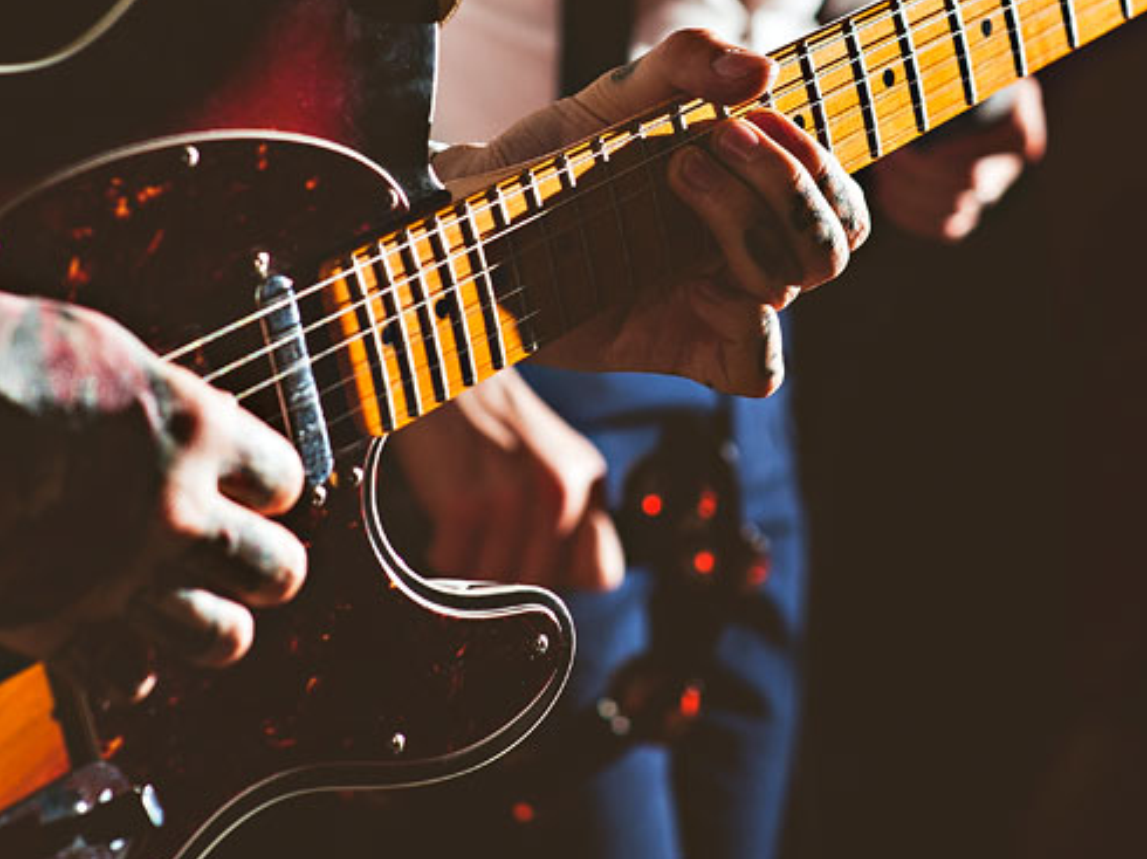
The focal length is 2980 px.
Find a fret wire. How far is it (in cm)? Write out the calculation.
Position in the image: (483, 284)
Endpoints: (464, 207), (502, 366)
Apparent span = √((502 − 464)² + (366 − 207)²) = 163 px
Physical span ≈ 5.8 cm
Depth = focal length × physical span / apparent span = 2980 × 5.8 / 163 = 106.0 cm
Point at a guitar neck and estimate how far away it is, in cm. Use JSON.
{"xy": [820, 83], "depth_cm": 113.4}
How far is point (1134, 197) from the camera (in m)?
1.755
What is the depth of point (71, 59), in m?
0.966
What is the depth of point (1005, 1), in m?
1.193
